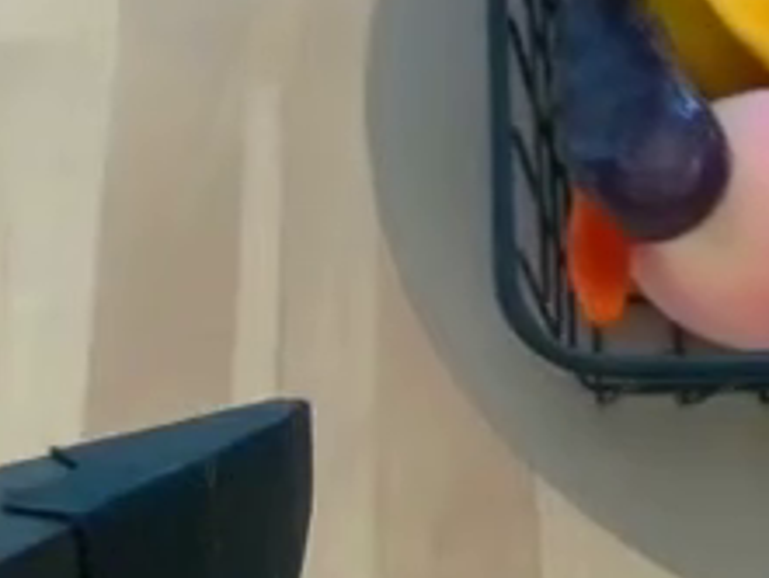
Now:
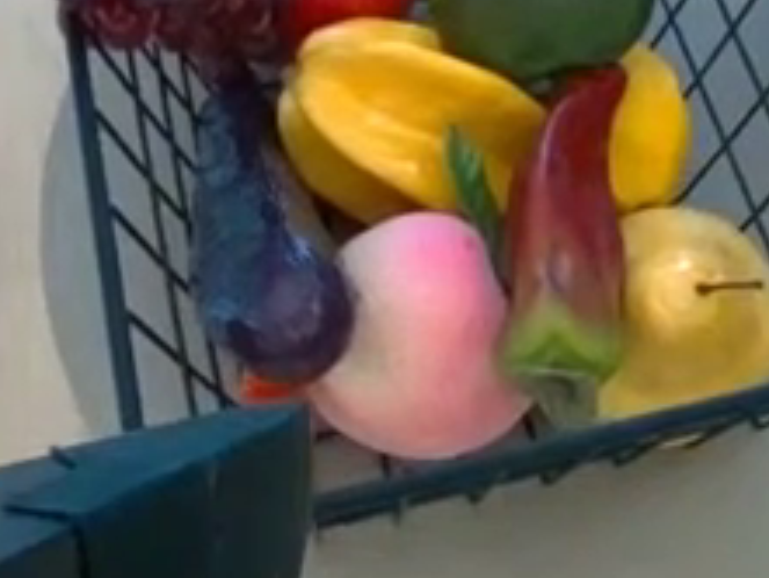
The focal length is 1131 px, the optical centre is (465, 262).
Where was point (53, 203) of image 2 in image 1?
[393, 7]
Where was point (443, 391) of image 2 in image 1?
out of view
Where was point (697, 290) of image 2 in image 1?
out of view
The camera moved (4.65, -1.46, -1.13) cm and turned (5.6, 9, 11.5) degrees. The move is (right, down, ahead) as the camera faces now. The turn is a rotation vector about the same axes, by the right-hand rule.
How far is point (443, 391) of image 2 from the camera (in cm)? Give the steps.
In image 1: out of view, so can't triangulate
Depth ≈ 32.7 cm
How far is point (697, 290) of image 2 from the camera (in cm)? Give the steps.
In image 1: out of view, so can't triangulate
Depth ≈ 32.4 cm
